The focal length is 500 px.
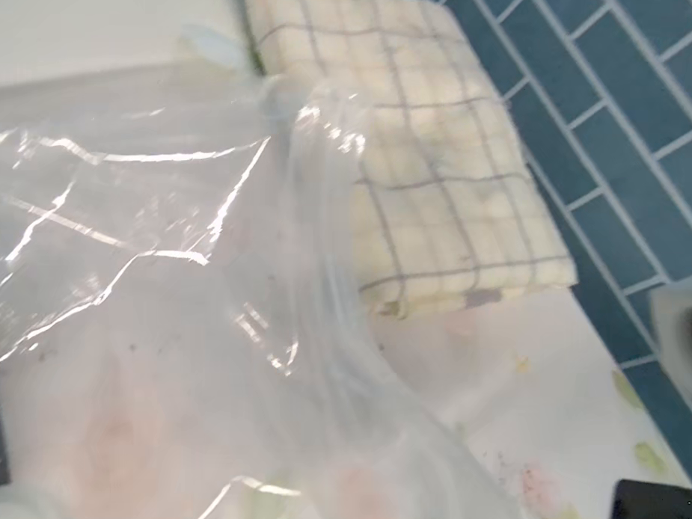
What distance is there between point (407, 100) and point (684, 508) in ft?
1.021

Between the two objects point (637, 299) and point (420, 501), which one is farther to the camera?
point (637, 299)

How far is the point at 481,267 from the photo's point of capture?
0.382 metres

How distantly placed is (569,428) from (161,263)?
0.347 m

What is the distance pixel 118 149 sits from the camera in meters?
0.300

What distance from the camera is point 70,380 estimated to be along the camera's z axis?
9.10 inches

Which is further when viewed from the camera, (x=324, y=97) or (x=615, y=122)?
(x=615, y=122)

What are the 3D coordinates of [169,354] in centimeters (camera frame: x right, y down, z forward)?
(-10.0, 5.1, 26.7)

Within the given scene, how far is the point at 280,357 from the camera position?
1.018 ft

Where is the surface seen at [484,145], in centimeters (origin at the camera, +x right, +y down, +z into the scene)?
(10.3, -8.3, 43.5)

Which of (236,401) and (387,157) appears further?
(387,157)

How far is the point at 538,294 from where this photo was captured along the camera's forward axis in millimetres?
495

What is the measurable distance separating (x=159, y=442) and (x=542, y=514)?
283 millimetres

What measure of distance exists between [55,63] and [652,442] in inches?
21.95

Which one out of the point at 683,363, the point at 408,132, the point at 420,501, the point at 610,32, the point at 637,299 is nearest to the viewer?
the point at 683,363

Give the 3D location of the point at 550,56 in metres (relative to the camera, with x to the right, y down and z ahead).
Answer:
(0.180, -0.175, 0.527)

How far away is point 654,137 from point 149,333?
45.0cm

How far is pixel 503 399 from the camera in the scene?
414mm

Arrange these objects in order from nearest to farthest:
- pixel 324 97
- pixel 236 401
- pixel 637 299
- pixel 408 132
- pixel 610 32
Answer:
pixel 236 401 < pixel 324 97 < pixel 408 132 < pixel 610 32 < pixel 637 299

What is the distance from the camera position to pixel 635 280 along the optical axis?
539 mm

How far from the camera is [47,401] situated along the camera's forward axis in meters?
0.221

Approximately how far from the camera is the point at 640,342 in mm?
551

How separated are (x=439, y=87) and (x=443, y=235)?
13.0 cm
